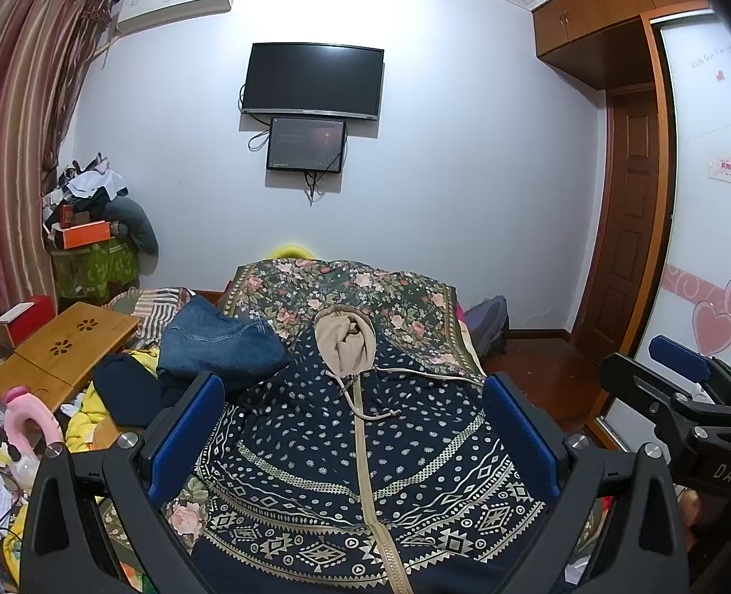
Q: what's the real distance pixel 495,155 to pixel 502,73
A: 1.9 feet.
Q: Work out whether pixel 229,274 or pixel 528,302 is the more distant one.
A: Pixel 528,302.
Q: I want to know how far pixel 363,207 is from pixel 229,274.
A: 2.9 feet.
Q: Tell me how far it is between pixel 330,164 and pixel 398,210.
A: 1.5 feet.
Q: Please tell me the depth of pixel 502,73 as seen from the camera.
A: 4.7 feet.
